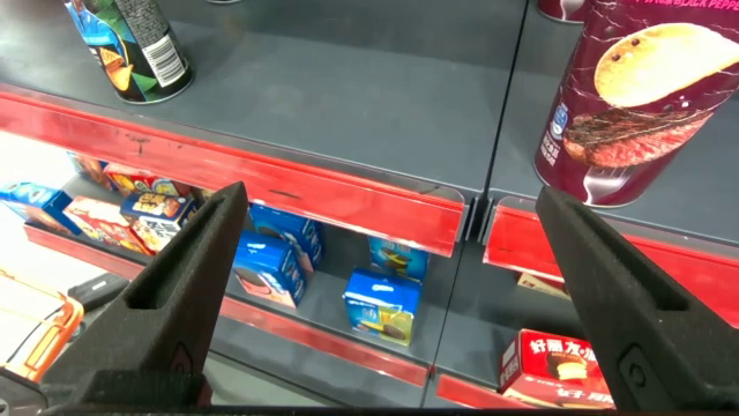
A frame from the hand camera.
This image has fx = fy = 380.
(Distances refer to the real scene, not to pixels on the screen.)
range the point at (395, 99) to the point at (670, 58) ... 17 cm.
the point at (395, 99)-to-point at (316, 305) depth gap ... 28 cm.
the point at (493, 105) distance from the point at (680, 87) ... 13 cm.
viewer distance to the point at (680, 87) ... 16 cm.
the point at (493, 105) vs the point at (670, 58) farther ... The point at (493, 105).
the point at (507, 369)-the point at (224, 157) closer to camera ... The point at (224, 157).
